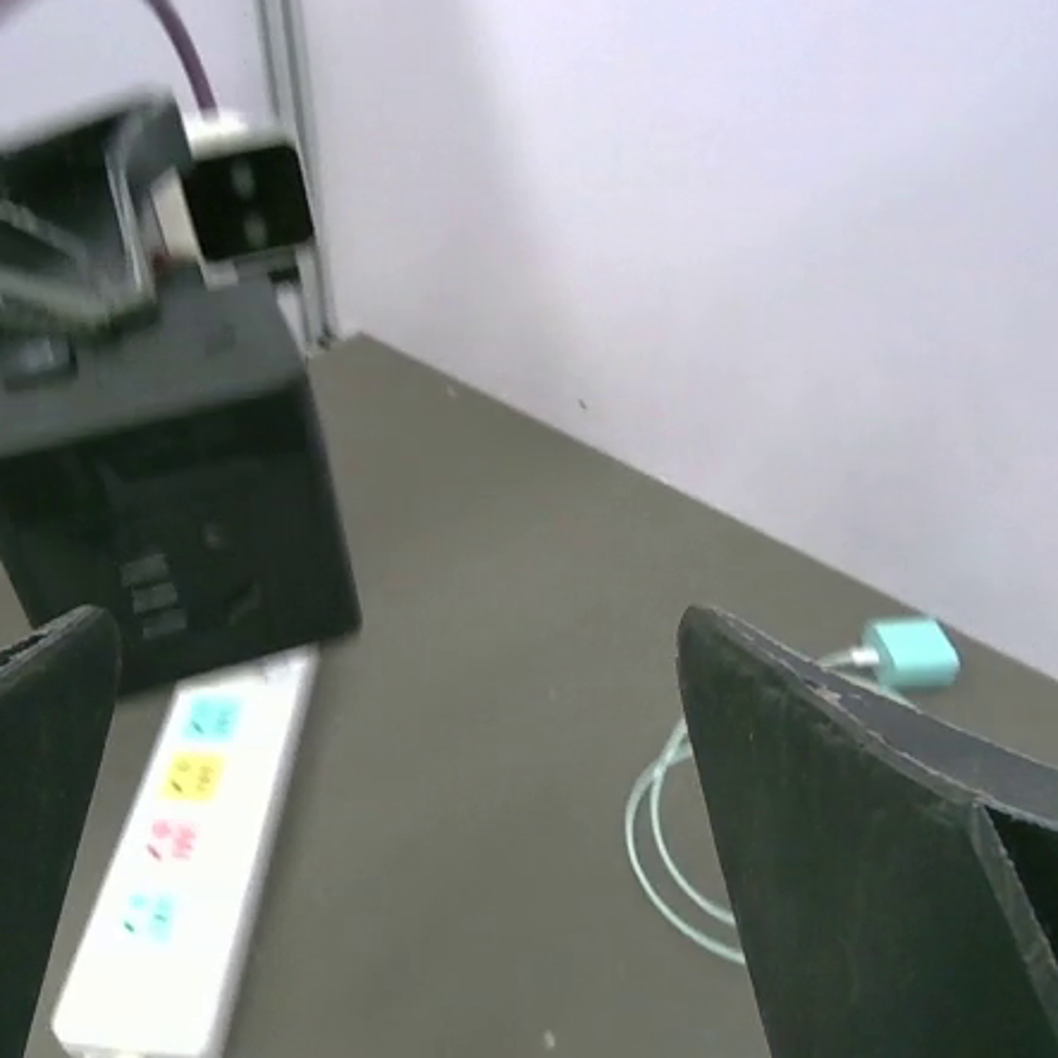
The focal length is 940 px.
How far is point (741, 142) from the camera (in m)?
0.590
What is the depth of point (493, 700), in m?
0.618
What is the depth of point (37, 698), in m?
0.117
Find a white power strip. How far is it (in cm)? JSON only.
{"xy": [146, 997], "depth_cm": 45.1}
